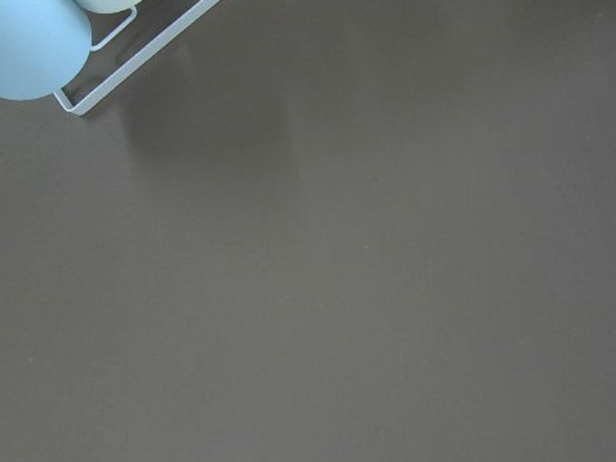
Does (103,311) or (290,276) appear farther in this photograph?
(103,311)

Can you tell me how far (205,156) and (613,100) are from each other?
0.911 feet

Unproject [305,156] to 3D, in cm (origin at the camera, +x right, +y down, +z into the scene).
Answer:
(-0.2, -5.2, 43.5)

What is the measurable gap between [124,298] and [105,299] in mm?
15

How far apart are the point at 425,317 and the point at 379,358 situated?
4.1 centimetres

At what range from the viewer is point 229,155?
447 mm

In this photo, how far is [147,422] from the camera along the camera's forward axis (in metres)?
0.455

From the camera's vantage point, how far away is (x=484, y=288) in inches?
15.95

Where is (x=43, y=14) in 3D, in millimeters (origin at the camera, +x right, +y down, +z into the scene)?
(-146, -120, 348)

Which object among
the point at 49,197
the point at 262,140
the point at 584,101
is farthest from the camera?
the point at 49,197

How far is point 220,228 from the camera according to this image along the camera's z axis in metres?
0.447

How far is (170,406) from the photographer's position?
1.481ft

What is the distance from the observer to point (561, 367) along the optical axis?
1.290 feet

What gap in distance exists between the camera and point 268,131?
441 millimetres

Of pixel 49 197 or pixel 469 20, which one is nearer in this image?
pixel 469 20

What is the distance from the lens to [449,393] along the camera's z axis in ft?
1.340

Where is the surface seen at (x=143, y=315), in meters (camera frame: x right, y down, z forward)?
(-0.117, 0.061, 0.458)

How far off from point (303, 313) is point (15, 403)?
0.230 metres

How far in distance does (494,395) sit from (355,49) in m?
0.249

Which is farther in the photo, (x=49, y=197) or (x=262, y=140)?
(x=49, y=197)

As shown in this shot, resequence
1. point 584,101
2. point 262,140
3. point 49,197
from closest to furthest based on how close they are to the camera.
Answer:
point 584,101 < point 262,140 < point 49,197

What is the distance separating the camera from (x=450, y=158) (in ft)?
1.353

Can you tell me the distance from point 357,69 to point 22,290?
297 mm
